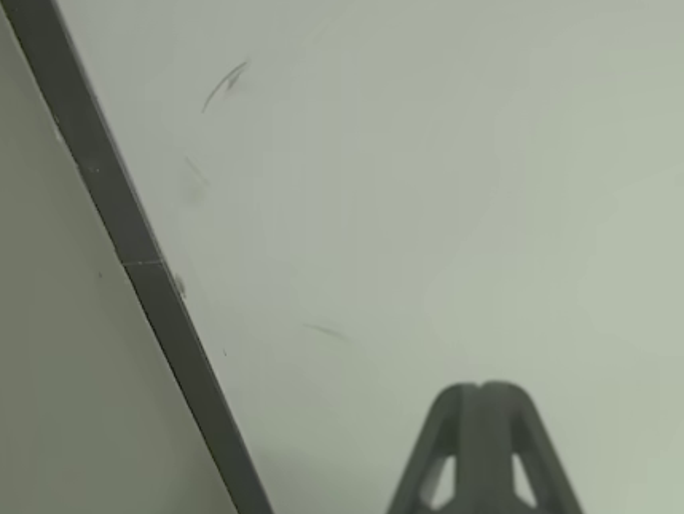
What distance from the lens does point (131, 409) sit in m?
0.812

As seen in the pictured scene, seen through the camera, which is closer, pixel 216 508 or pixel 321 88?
pixel 321 88

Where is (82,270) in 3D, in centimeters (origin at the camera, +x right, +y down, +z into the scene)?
(-23.4, 1.4, 77.4)

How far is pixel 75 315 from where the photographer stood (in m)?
0.757

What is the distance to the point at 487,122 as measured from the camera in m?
0.660

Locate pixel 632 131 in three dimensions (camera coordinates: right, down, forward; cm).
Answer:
(24.2, -10.6, 62.8)

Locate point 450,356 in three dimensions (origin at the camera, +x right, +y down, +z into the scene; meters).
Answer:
(0.110, 0.101, 0.785)

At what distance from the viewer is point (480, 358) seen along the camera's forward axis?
77.5 cm

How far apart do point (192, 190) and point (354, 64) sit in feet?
0.677

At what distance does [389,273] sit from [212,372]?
0.246m

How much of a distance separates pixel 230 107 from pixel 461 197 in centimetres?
21.7

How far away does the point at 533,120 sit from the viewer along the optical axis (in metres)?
0.648

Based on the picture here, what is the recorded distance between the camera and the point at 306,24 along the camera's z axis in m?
0.665

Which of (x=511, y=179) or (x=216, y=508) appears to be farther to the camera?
(x=216, y=508)

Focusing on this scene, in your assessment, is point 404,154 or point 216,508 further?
point 216,508

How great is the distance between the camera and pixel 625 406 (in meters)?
0.755

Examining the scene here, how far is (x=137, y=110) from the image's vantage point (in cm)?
74.8

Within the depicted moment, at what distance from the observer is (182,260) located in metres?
0.815

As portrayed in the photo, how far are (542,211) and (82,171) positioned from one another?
43.1cm

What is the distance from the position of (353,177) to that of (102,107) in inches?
9.16

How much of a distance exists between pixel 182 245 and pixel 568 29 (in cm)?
42.1
